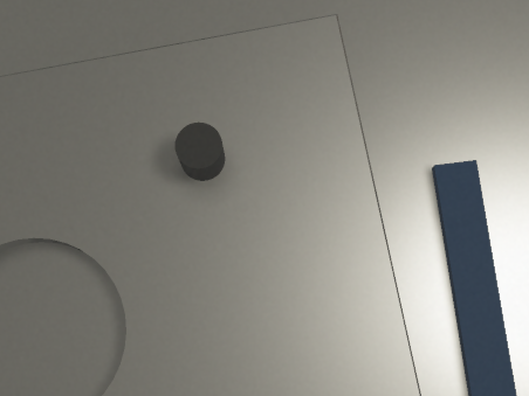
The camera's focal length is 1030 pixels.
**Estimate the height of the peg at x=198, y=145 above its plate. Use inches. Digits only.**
0.7

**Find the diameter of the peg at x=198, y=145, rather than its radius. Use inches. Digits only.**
0.5

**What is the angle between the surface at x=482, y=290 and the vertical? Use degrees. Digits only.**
90

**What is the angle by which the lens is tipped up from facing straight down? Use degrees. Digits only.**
9

